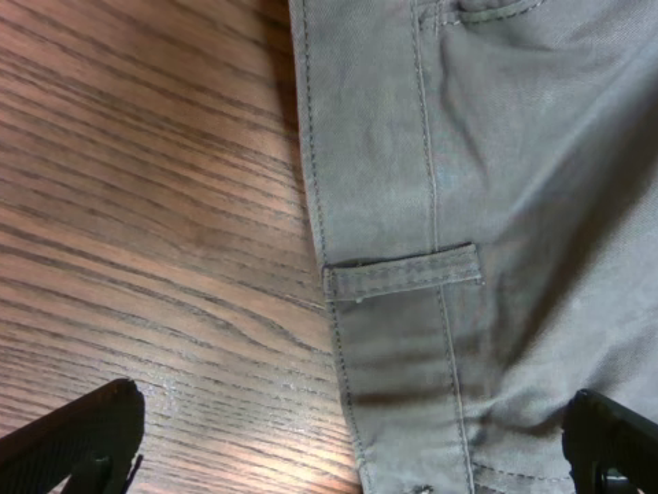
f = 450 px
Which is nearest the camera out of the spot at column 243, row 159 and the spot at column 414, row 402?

The spot at column 243, row 159

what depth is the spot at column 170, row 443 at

6.0 inches

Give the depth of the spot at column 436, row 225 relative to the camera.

5.4 inches

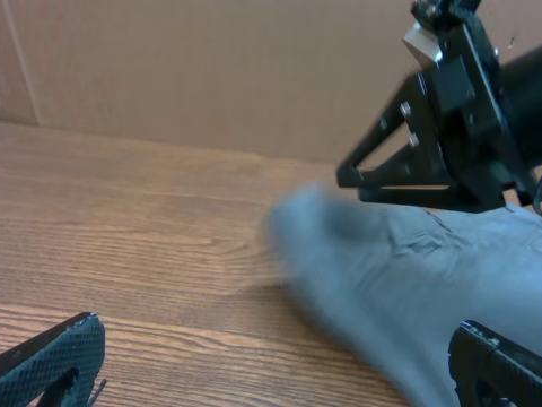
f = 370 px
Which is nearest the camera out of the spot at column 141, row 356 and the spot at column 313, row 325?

The spot at column 141, row 356

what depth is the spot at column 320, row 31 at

19.9 inches

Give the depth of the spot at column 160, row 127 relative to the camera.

23.8 inches

